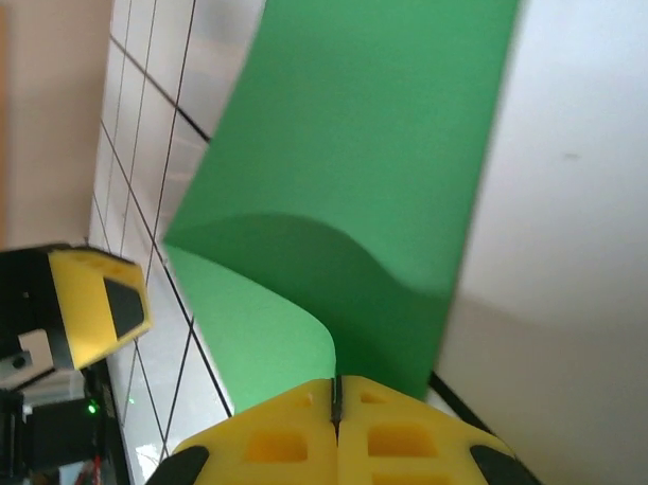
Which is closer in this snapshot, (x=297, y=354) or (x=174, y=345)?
(x=297, y=354)

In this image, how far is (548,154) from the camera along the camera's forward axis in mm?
79

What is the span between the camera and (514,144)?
0.277 feet

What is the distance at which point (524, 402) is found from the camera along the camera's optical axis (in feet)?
0.267

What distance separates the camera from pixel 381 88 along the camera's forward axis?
4.55 inches

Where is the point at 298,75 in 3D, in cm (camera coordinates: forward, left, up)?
(15.0, 0.9, 6.0)

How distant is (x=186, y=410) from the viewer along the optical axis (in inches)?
9.62

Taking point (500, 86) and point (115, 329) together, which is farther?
point (115, 329)

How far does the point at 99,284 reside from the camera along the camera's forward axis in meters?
0.187

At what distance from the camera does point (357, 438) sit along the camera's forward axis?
2.57 inches

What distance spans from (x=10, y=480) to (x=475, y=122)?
1.520 ft

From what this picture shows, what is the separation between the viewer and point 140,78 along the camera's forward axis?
356 millimetres

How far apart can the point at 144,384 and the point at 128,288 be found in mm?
179

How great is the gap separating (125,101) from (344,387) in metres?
0.411

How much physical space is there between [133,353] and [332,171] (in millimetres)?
308

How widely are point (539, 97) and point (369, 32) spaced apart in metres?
0.059

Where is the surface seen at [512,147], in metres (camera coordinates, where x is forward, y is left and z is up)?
(0.085, -0.038, 0.019)

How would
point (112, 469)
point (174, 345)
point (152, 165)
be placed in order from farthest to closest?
point (112, 469)
point (152, 165)
point (174, 345)

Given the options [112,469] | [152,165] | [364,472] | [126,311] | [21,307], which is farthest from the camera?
[112,469]

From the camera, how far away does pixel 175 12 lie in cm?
27.9

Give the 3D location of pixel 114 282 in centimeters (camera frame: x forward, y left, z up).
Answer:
(18.3, 9.2, -1.7)

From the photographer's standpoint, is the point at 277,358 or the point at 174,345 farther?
the point at 174,345

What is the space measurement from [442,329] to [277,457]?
47 millimetres
